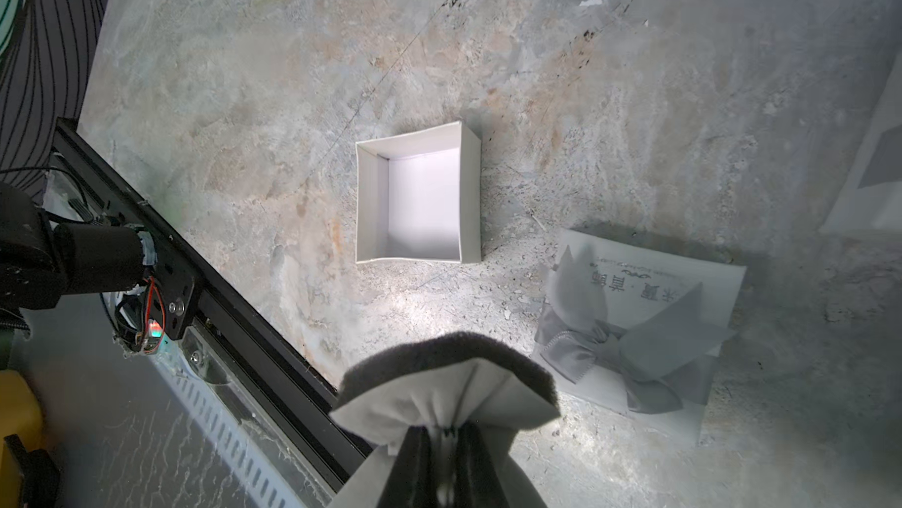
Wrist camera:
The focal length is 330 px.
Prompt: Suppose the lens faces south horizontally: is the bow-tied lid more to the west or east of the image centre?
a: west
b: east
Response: a

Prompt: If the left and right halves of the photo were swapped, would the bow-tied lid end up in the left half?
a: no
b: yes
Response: b

